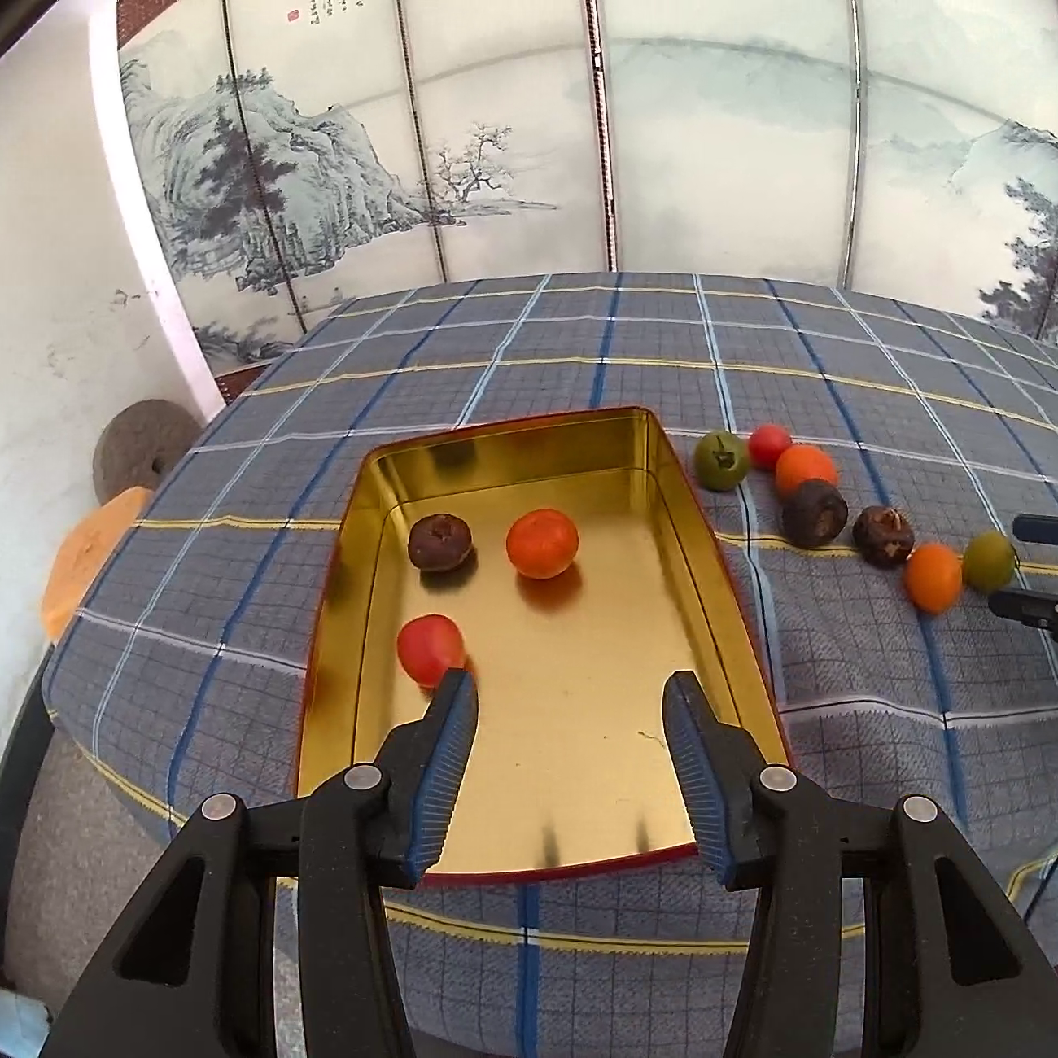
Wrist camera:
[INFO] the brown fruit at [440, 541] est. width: 1.4 in.
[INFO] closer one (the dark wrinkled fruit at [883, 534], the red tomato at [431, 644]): The red tomato.
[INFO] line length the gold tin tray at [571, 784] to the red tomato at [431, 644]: 3.3 in.
